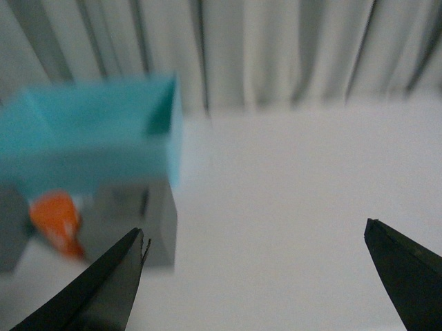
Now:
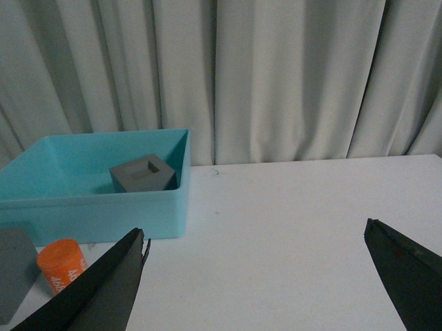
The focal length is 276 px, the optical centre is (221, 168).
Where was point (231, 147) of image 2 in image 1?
[224, 93]
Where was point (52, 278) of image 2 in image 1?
[48, 230]
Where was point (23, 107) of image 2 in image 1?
out of view
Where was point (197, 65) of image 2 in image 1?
[182, 0]
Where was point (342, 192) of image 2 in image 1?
[339, 136]
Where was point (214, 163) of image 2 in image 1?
[206, 110]
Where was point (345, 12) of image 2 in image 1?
out of view
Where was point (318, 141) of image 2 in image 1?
[315, 84]
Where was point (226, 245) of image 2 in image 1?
[221, 193]
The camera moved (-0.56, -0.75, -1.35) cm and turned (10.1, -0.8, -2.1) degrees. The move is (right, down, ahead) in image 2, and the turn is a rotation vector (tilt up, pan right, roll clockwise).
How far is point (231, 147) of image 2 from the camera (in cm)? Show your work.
Same point in image 1: (224, 93)
Lens distortion: small
Corrected for the turn = (224, 93) rotated by (-10.1, 0.8, 2.1) degrees = (229, 144)
Shift in y = 144 - 147 = -3 px, too small to triangulate
Depth by eye ≈ 63.2 cm
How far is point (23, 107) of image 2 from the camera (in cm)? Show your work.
Same point in image 1: out of view, so can't triangulate
Depth by eye ≈ 56.1 cm
